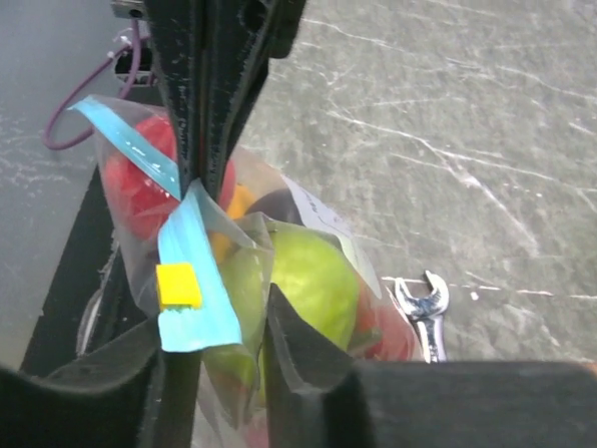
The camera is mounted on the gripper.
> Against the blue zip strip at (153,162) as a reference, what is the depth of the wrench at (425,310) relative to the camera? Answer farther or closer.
farther
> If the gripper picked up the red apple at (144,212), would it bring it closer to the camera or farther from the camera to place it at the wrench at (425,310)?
farther
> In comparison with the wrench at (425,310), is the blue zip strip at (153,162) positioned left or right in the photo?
left
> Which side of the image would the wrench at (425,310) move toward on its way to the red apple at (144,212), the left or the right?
left
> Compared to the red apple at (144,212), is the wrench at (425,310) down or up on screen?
down
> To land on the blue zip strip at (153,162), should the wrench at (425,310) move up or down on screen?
up
